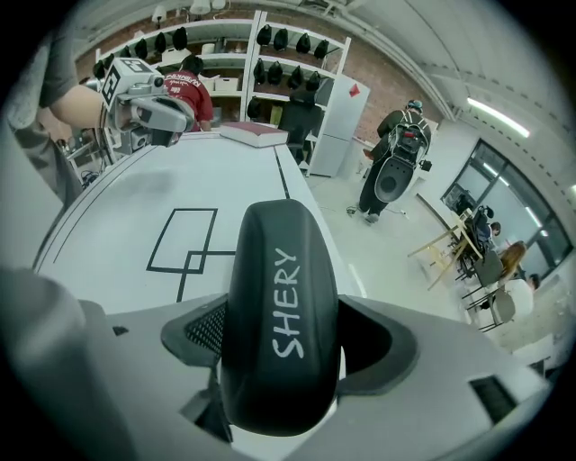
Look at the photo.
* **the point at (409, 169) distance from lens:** 3.5 ft
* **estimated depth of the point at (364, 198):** 5.2 ft
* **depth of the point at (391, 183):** 3.9 ft
